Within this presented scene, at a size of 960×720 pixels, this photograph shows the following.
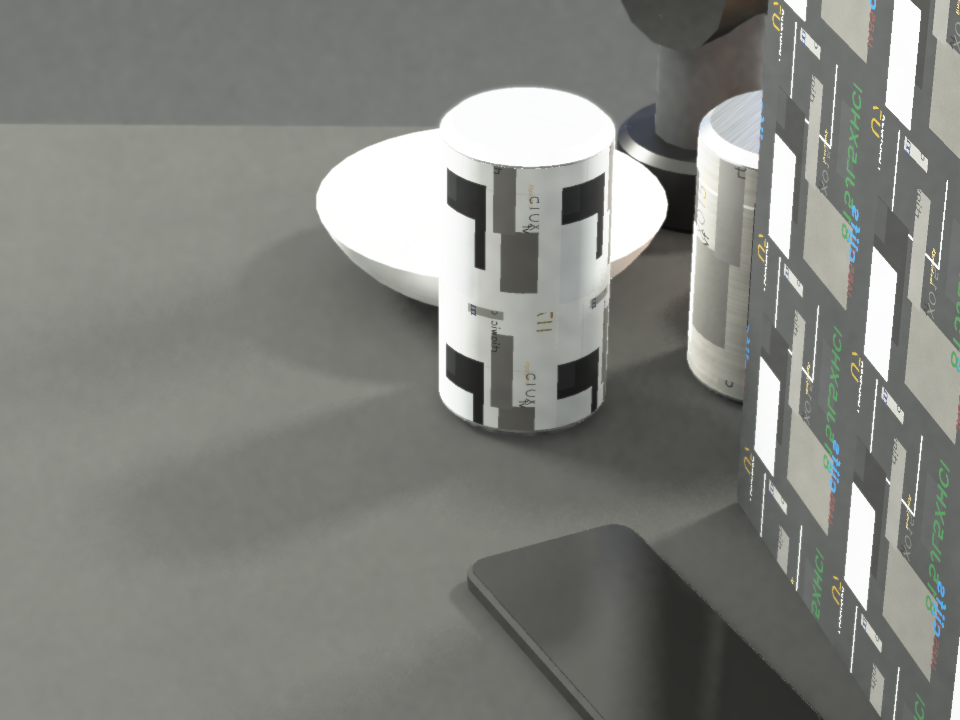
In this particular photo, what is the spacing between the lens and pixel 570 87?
307.6cm

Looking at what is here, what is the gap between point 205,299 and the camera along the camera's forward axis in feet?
3.95

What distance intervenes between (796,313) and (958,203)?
151mm

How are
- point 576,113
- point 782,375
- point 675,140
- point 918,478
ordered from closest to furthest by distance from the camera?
point 918,478 < point 782,375 < point 576,113 < point 675,140

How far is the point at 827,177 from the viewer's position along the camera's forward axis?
93.7 cm

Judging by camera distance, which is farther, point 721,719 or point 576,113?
point 576,113

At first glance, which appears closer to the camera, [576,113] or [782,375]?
[782,375]

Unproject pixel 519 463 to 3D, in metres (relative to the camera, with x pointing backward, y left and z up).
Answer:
(-1.092, -0.015, -0.040)

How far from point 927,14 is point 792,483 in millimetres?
221

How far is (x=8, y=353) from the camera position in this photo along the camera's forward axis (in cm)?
116.3

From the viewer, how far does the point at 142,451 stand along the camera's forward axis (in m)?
1.10

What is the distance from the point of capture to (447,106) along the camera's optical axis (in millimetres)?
3030

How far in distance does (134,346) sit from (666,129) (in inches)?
10.26

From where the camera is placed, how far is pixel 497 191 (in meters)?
1.05

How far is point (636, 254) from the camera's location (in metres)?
1.18

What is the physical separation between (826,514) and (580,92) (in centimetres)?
211.6

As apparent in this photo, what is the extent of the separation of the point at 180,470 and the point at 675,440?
19.2cm

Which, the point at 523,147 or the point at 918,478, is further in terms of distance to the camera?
the point at 523,147

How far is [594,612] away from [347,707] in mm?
96

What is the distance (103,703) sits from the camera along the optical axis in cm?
95.5

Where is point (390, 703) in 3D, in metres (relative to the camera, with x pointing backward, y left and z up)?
(-0.957, 0.030, -0.115)

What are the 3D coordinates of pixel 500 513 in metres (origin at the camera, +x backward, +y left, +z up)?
(-1.061, -0.008, -0.057)

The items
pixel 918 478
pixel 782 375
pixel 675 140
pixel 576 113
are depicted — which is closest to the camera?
pixel 918 478
